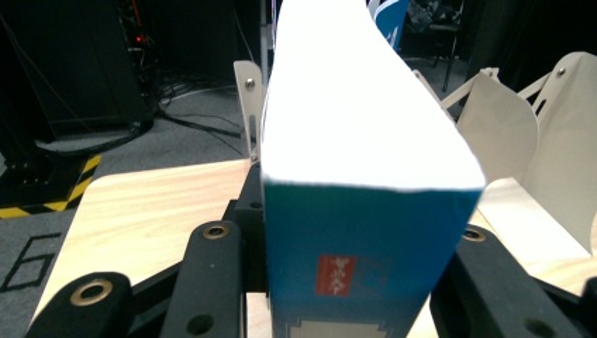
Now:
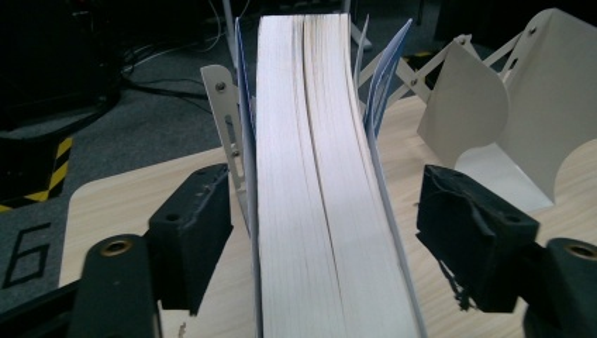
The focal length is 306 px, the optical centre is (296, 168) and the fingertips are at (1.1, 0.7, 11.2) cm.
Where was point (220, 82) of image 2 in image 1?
[250, 79]
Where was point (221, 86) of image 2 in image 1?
[251, 83]
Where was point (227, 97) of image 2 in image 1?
[255, 97]
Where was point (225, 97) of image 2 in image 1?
[254, 96]
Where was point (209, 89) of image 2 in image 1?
[240, 86]
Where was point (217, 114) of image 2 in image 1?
[241, 110]
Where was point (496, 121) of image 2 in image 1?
[525, 149]
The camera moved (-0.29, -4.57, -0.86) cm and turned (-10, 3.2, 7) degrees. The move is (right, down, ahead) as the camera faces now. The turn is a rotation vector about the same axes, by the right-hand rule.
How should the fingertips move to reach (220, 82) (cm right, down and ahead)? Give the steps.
In image 1: (250, 79)
Lens distortion: small
Without the rotation = (250, 79) rotated by (10, -3.2, -7) degrees = (214, 24)
Parallax in y = 24 - 82 = -58 px
Pixels from centre = 24 - 168 = -144 px
Depth = (focal length * move down - pixels from centre * move ahead) / parallax = (306 * (-4.57) - (-144) * (-0.86)) / (-58) = (-1398.42 - 123.84) / (-58) = -1522.26 / (-58) = 26.2 cm
Right of the camera = (x - centre x) * depth / focal length = (220 - 296) * 26.2 / 306 = -6.5 cm
Down from the camera = (y - centre y) * depth / focal length = (82 - 168) * 26.2 / 306 = -7.4 cm
From the fingertips = (right, down, depth) - fingertips = (-6.5, -7.4, 26.2) - (1.1, 0.7, 11.2) = (-7.6, -8.1, 15.0) cm
Between the fingers? no
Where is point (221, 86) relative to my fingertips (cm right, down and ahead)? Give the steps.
In image 1: (251, 83)
Lens distortion: small
Without the rotation = (251, 83) rotated by (10, -3.2, -7) degrees = (215, 29)
Parallax in y = 29 - 86 = -57 px
Pixels from centre = 29 - 168 = -139 px
Depth = (focal length * move down - pixels from centre * move ahead) / parallax = (306 * (-4.57) - (-139) * (-0.86)) / (-57) = (-1398.42 - 119.54) / (-57) = -1517.96 / (-57) = 26.6 cm
Right of the camera = (x - centre x) * depth / focal length = (221 - 296) * 26.6 / 306 = -6.5 cm
Down from the camera = (y - centre y) * depth / focal length = (86 - 168) * 26.6 / 306 = -7.1 cm
From the fingertips = (right, down, depth) - fingertips = (-6.5, -7.1, 26.6) - (1.1, 0.7, 11.2) = (-7.6, -7.8, 15.4) cm
Between the fingers? no
